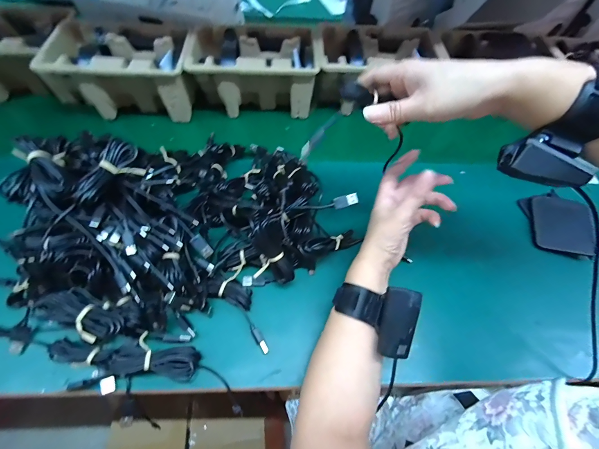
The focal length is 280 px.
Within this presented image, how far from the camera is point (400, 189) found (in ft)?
1.13

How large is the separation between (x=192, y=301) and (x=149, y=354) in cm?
7.1

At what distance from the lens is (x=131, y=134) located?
54.2cm

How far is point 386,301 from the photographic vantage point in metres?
0.30

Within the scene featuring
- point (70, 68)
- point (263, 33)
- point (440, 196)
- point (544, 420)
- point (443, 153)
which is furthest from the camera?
point (443, 153)

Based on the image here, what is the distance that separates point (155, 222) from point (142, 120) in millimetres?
330

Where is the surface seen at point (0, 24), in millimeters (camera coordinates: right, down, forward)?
(-550, -368, 524)

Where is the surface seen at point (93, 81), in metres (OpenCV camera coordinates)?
(-0.343, -0.238, 0.473)

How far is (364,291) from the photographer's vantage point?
12.27 inches

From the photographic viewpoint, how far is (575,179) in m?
0.25

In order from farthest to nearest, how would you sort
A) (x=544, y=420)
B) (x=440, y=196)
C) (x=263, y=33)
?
(x=263, y=33) → (x=440, y=196) → (x=544, y=420)

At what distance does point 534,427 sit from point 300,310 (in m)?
0.24

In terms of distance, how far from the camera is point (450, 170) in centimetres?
51.4

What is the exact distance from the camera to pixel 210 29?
0.53m

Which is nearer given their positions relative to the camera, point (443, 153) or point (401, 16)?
point (401, 16)

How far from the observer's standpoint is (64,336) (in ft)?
1.09

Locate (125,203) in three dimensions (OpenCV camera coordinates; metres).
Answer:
(-0.195, -0.024, 0.320)

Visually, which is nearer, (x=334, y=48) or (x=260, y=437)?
(x=334, y=48)

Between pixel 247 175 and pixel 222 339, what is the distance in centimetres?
23.6

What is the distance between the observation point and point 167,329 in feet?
1.11

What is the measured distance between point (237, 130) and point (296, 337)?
40.0cm

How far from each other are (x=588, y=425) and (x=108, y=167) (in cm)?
46.5

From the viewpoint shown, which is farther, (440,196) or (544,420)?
(440,196)
